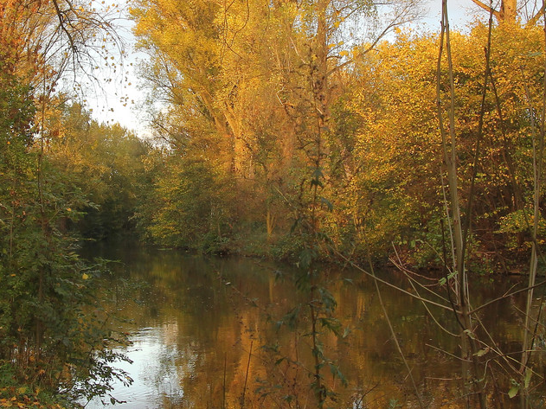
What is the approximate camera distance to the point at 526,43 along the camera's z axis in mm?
16379

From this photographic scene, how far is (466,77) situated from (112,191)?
27.6 metres

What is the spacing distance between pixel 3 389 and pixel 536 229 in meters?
5.99

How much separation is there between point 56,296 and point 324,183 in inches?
199

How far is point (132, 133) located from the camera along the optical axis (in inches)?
2001

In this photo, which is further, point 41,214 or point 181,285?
point 181,285

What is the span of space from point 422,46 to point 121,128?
122 ft

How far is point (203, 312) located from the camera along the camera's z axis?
15338mm

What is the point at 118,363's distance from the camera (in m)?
11.2

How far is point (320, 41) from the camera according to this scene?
11.0 ft

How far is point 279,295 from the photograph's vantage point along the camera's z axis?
15.1 metres

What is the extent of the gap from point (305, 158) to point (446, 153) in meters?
0.62

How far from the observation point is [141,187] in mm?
39728

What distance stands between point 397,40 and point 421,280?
16700 mm

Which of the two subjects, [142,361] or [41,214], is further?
[142,361]

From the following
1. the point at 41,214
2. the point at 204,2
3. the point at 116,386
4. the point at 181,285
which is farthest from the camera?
the point at 204,2

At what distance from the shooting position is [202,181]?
1194 inches

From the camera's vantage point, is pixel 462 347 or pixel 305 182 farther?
pixel 305 182

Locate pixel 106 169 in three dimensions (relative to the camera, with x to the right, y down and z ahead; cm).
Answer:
(-827, -173, 3692)

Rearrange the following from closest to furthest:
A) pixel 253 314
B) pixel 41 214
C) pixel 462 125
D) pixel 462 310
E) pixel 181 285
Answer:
pixel 462 310 → pixel 41 214 → pixel 253 314 → pixel 462 125 → pixel 181 285

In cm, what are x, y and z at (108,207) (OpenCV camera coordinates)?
(-943, 12, 4268)

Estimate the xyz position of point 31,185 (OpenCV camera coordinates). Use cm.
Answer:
(-254, -20, 777)

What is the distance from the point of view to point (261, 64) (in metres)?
22.9
